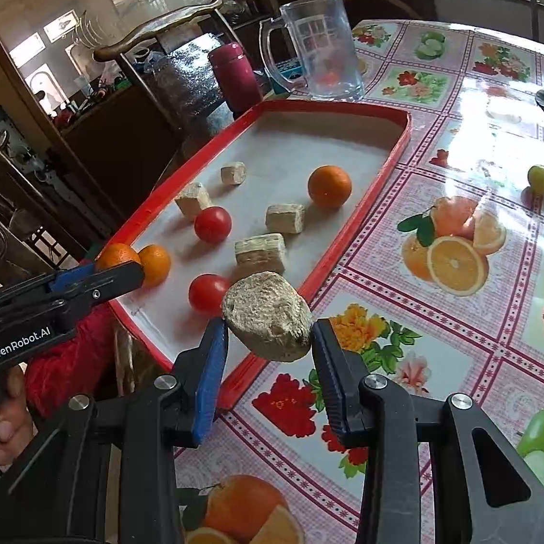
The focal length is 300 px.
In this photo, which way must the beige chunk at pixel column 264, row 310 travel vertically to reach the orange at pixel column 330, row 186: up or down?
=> up
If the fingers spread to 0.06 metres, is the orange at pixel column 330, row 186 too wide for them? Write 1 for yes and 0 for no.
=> 0
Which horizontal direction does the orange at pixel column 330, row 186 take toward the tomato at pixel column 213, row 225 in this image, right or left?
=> left
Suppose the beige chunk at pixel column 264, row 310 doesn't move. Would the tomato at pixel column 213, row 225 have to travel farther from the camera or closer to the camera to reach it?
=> closer
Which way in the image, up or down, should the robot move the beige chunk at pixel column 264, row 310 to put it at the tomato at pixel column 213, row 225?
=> up
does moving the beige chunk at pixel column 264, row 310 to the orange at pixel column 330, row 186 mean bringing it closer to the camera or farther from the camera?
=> farther
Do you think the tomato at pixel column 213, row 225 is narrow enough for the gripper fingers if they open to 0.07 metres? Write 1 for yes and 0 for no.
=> 1
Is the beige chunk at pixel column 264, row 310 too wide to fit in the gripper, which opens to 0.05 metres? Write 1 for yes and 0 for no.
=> 0
